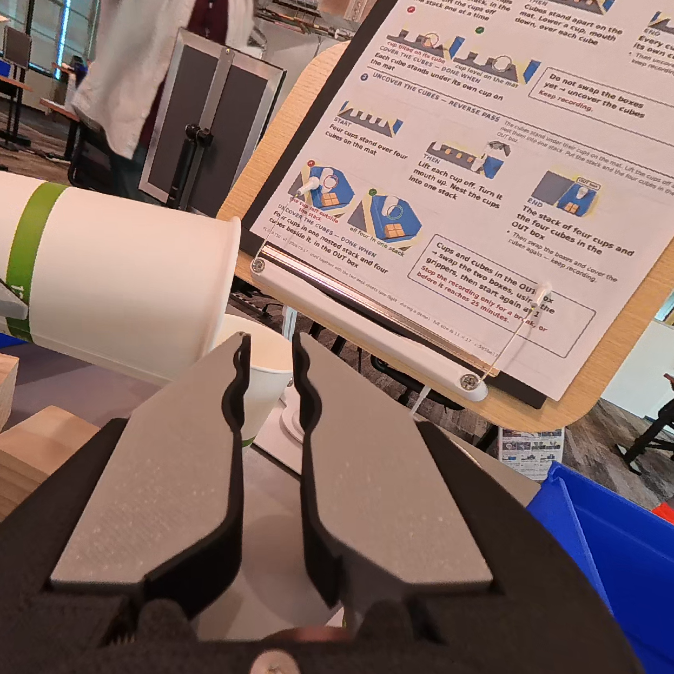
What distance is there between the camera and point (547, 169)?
14.56 inches

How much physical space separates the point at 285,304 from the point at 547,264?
0.668ft

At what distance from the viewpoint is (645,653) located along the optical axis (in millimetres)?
386

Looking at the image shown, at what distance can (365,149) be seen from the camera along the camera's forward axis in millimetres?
397

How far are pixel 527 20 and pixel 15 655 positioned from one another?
0.497m

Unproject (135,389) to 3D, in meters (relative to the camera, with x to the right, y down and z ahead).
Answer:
(-0.193, 0.051, 0.385)

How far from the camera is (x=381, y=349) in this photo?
347mm

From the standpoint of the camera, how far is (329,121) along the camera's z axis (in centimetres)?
40.9

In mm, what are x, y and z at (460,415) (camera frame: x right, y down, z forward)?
(829, 579, 3209)

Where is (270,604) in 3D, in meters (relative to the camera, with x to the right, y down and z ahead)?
(-0.042, 0.165, 0.249)

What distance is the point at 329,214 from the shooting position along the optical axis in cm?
38.9

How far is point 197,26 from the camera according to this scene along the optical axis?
1347 millimetres

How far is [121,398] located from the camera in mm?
363

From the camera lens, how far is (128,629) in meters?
0.054
